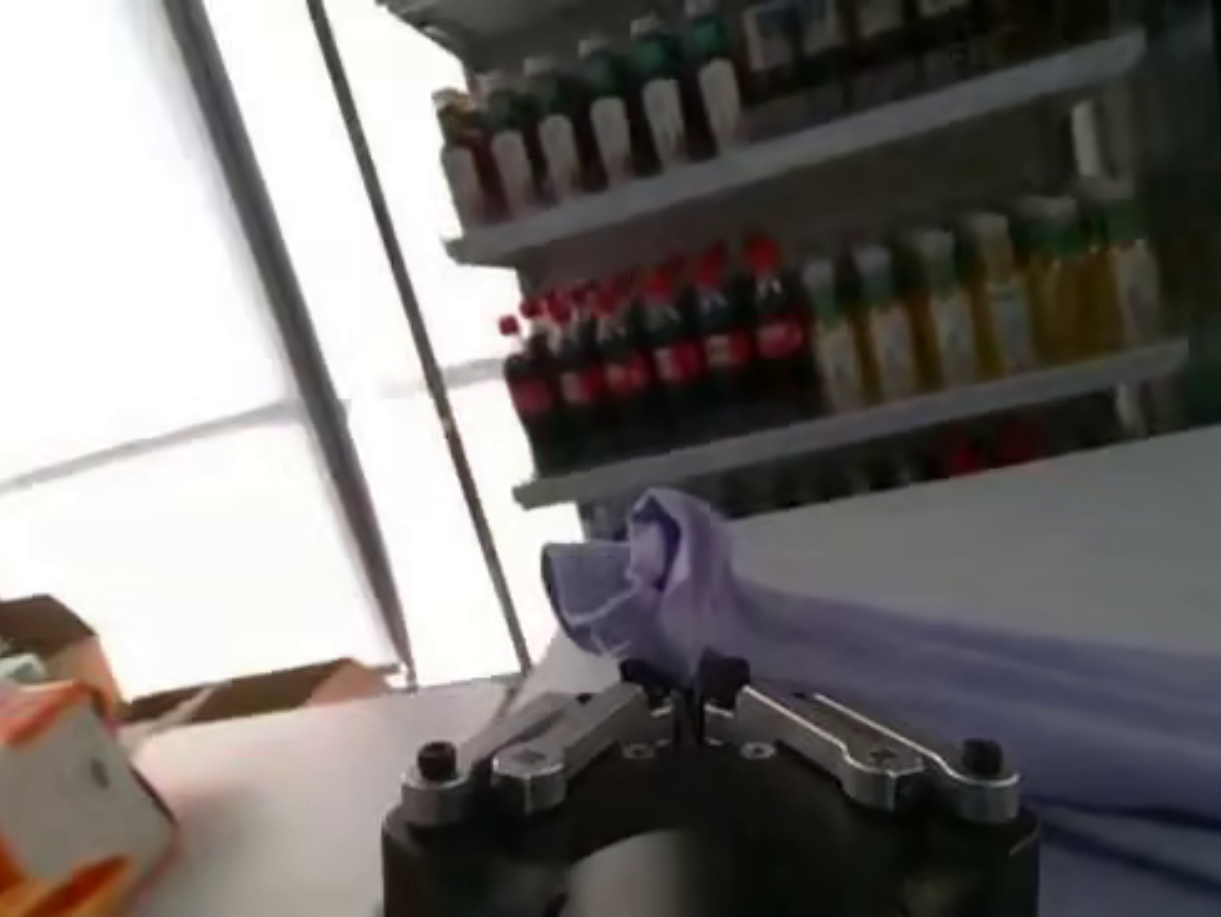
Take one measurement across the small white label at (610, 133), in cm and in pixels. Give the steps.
Actual size ≈ 10.6 cm
Edges: (606, 98), (617, 182)
Size in pixels = √((617 - 606)² + (182 - 98)²) = 85 px
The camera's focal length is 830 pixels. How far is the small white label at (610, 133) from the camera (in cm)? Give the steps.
Depth = focal length · actual size / size in pixels = 830 · 10.6 / 85 = 103.5 cm
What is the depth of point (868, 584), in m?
0.452
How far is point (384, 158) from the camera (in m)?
1.761
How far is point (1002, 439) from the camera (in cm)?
117.4
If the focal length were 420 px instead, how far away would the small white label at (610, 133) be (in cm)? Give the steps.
Depth = focal length · actual size / size in pixels = 420 · 10.6 / 85 = 52.4 cm
